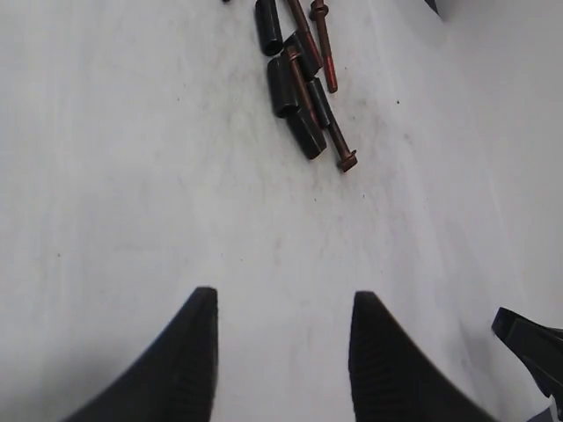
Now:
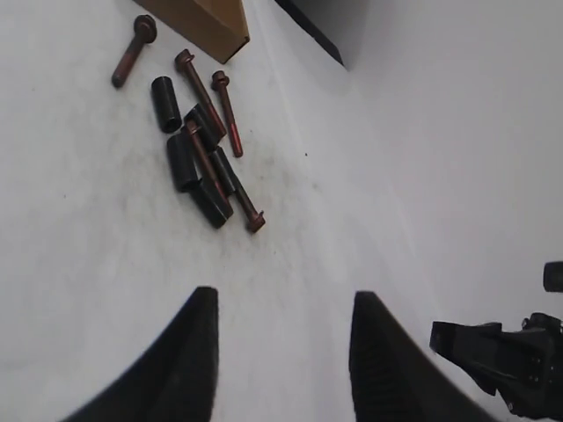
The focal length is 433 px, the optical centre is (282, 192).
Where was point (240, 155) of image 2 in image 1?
[334, 90]
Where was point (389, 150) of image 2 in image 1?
[480, 112]
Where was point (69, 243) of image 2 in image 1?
[179, 146]
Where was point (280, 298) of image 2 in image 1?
[366, 240]
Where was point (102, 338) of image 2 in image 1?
[206, 242]
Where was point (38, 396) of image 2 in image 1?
[149, 283]
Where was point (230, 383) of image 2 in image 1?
[317, 311]
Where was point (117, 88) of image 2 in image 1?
[224, 2]
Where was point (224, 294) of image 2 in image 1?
[314, 227]
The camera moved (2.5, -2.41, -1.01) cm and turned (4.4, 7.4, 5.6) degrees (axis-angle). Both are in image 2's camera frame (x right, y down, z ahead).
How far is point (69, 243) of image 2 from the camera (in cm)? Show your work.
In image 1: (179, 146)
Lens distortion: small
With the camera's turn undone = (179, 146) rotated by (-4.4, -7.4, -5.6) degrees = (116, 192)
Parallax in y = 192 - 243 = -51 px
Pixels from centre = 192 - 192 = 0 px
Depth = (focal length × move down - pixels from centre × move ahead) / parallax = (433 × (-2.41) - 0 × (-1.01)) / (-51) = (-1043.53 - 0) / (-51) = -1043.53 / (-51) = 20.5 cm
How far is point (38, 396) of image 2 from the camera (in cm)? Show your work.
In image 1: (149, 283)
Lens distortion: small
With the camera's turn undone = (149, 283) rotated by (-4.4, -7.4, -5.6) degrees = (93, 340)
Parallax in y = 340 - 396 = -56 px
Pixels from centre = 340 - 192 = 148 px
Depth = (focal length × move down - pixels from centre × move ahead) / parallax = (433 × (-2.41) - 148 × (-1.01)) / (-56) = (-1043.53 - (-149.48)) / (-56) = -894.05 / (-56) = 16.0 cm
